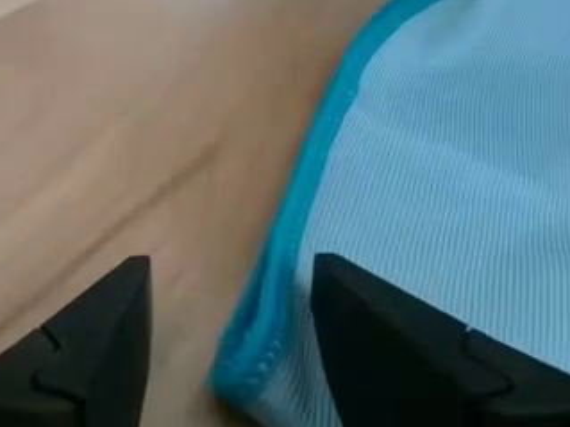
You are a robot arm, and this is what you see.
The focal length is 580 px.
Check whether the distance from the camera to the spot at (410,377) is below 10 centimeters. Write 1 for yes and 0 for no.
1
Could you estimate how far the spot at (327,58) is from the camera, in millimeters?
I'd estimate 188 millimeters.
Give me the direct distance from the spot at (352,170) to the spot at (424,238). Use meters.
Just about 0.024 meters.
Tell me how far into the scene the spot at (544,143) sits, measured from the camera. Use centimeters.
I'd estimate 17.8 centimeters.
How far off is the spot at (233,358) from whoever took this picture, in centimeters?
About 11.4 centimeters from the camera.
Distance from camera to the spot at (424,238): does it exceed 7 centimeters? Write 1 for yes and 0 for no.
1
